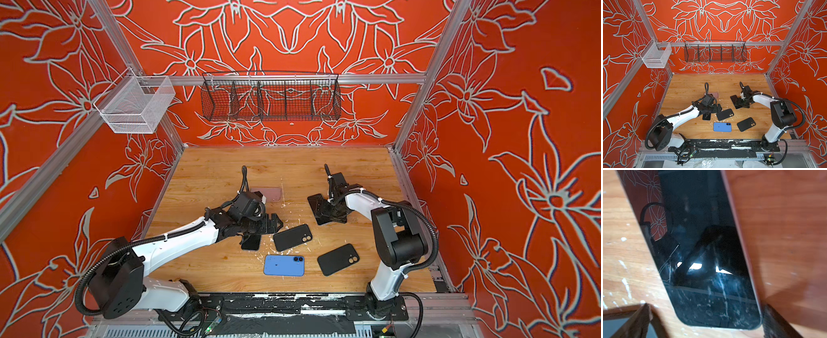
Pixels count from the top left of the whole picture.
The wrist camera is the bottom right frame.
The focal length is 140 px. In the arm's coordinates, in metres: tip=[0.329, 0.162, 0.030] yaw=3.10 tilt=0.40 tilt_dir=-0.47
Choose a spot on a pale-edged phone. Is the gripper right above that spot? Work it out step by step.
Pale-edged phone: at (694, 201)
Going straight down, the gripper lands at: (708, 301)
Error right in the picture ≈ -0.010 m
Error up in the picture ≈ 0.070 m
Picture right, in the arm's axes = (cos(yaw), sin(yaw)) = (cos(3.10), sin(3.10)) = (-0.999, 0.042)
Picture up, in the arm's axes = (-sin(yaw), cos(yaw)) = (-0.042, -0.999)
Move = error right × picture right + error up × picture up = -0.010 × (-0.999, 0.042) + 0.070 × (-0.042, -0.999) = (0.007, -0.070) m
Target = tip + move = (0.329, 0.162) + (0.007, -0.070) = (0.336, 0.092) m
Distance to move = √(0.007² + (-0.070)²) = 0.070 m
Lined up (within 0.02 m)? 0.070 ≥ 0.02, so no
